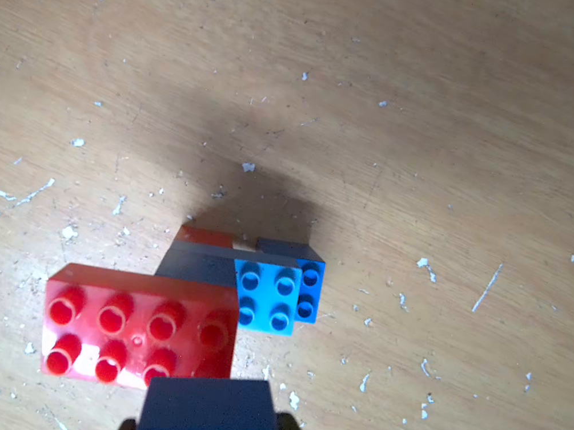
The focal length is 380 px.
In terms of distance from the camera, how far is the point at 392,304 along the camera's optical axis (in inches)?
10.16

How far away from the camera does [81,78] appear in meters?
0.204

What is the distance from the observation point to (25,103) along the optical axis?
0.654ft

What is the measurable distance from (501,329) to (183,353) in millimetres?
222

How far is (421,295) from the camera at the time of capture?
26.0cm

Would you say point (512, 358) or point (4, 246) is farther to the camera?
point (512, 358)

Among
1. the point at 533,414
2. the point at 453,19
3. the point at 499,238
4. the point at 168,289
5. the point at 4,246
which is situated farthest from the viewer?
the point at 533,414

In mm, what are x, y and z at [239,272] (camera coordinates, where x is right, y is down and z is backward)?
(-23, 25, -178)

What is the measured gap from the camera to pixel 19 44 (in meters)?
0.194

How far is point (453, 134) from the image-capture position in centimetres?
25.0

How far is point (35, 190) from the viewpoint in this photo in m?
0.207

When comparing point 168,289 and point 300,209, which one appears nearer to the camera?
point 168,289

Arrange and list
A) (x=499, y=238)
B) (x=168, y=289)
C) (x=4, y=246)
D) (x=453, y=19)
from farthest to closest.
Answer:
(x=499, y=238) → (x=453, y=19) → (x=4, y=246) → (x=168, y=289)

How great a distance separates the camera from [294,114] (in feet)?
0.758

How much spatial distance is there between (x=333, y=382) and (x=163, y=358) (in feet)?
0.547

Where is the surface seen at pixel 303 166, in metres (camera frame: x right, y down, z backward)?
(0.007, -0.026, -0.236)

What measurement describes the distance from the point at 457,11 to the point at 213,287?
0.666 feet

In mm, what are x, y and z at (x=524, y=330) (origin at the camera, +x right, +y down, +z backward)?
(138, 66, -275)

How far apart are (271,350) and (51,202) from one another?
16.3cm

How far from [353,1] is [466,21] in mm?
62

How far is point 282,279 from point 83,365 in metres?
0.094

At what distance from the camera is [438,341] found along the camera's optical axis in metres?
0.267

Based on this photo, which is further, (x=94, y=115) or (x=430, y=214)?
(x=430, y=214)
